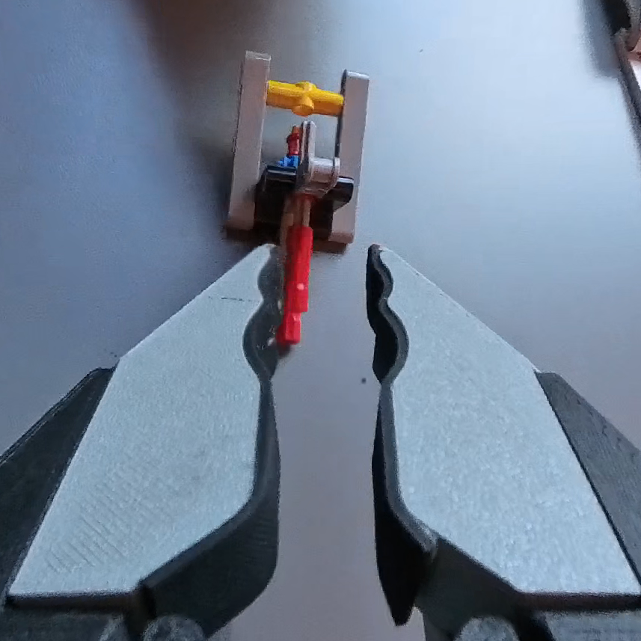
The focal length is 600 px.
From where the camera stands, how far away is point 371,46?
22.6 cm

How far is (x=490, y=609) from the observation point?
0.07 metres

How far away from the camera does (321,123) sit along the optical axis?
210mm

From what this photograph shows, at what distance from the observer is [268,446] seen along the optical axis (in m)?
0.08

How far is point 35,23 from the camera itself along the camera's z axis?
19.6 cm

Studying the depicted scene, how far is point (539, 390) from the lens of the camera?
9.1 cm

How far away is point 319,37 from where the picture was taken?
22.1 cm

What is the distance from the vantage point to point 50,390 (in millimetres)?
161
